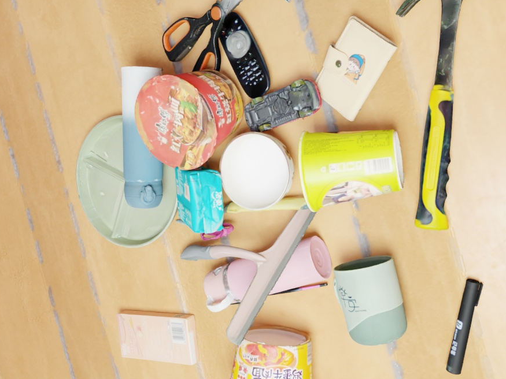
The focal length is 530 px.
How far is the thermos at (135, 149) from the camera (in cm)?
83.8
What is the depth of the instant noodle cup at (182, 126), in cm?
78.1
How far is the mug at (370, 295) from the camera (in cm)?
73.6
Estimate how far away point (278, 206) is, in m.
0.790
